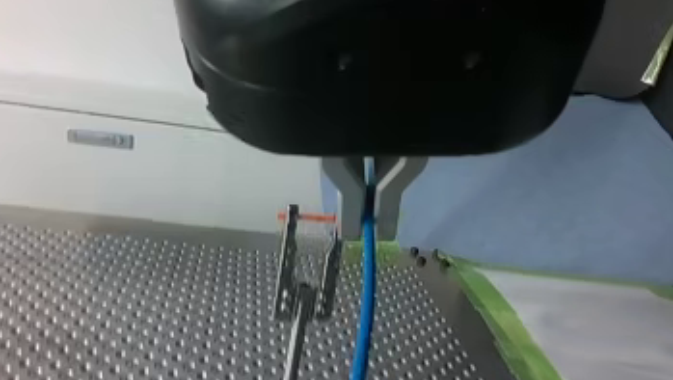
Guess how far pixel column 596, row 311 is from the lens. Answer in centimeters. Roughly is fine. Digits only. 67
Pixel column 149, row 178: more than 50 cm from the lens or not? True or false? True
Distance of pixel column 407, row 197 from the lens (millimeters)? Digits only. 1007
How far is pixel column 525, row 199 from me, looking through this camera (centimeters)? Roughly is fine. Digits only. 100
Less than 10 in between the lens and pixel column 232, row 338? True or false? False
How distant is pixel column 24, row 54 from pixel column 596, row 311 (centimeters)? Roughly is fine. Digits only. 123
